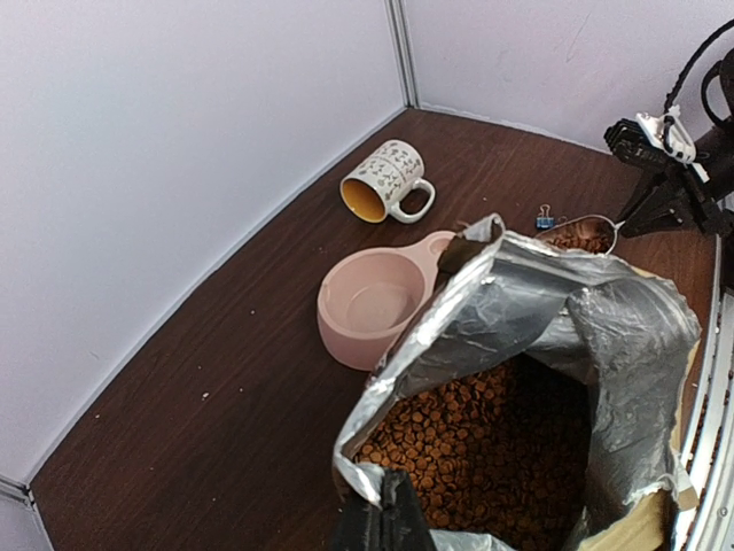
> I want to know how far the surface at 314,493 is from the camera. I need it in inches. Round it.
14 inches
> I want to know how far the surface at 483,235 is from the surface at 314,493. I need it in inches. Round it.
14 inches
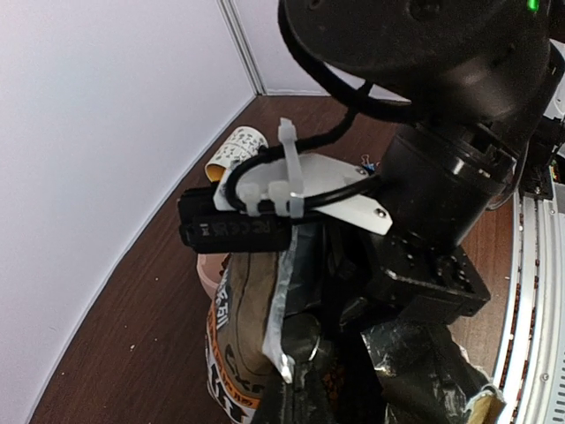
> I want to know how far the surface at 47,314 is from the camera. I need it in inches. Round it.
18 inches
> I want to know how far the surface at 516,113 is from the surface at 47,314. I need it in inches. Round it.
29 inches
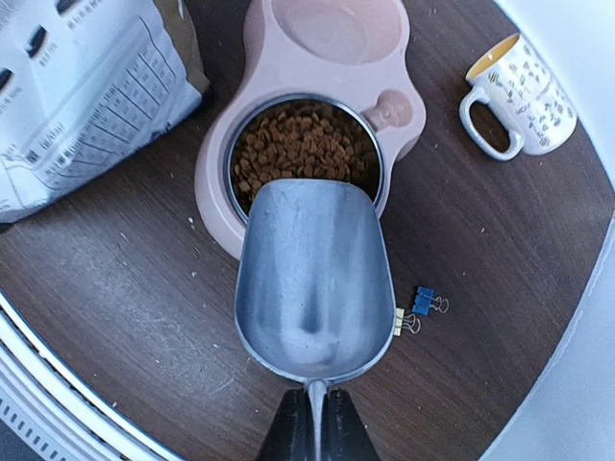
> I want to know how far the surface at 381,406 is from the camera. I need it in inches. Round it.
12 inches
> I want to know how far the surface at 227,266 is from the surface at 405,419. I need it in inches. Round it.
10 inches
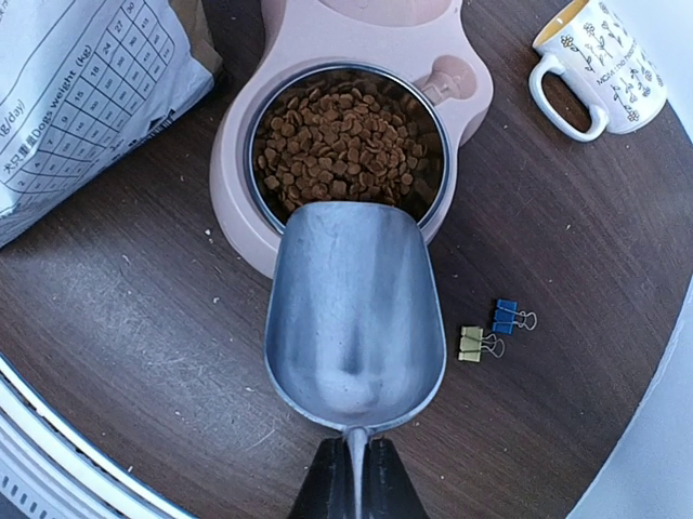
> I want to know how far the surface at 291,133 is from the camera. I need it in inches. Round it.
8 inches
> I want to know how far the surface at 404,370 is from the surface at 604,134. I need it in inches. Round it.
14 inches
